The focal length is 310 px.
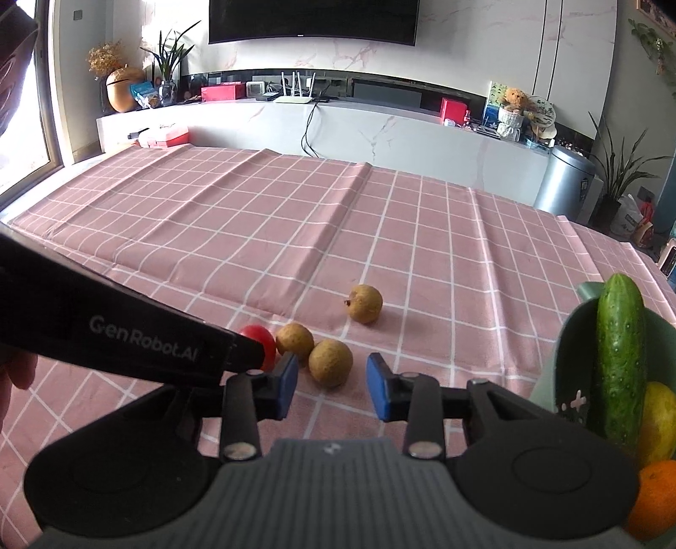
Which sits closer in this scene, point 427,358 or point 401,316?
point 427,358

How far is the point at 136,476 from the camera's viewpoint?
42 mm

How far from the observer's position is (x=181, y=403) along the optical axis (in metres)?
0.073

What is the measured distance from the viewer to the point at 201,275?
0.246 m

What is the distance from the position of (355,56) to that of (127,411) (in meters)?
1.860

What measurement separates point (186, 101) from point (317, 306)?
6.795 feet

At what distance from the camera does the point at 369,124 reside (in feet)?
4.667

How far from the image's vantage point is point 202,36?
4.663 feet

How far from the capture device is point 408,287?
25.6cm

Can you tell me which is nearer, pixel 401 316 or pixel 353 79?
pixel 401 316

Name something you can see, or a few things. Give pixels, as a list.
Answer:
- orange (654, 502)
- yellow fruit (658, 417)

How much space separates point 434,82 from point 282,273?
1678mm

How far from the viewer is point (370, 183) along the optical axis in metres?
0.412

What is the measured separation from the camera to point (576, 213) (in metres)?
1.155

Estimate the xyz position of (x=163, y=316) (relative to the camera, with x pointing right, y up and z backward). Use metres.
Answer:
(-0.045, -0.008, -0.075)

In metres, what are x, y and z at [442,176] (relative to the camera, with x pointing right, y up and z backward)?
(0.558, 0.556, -1.495)

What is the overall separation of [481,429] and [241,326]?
17.8cm

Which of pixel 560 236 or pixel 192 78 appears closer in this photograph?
pixel 560 236
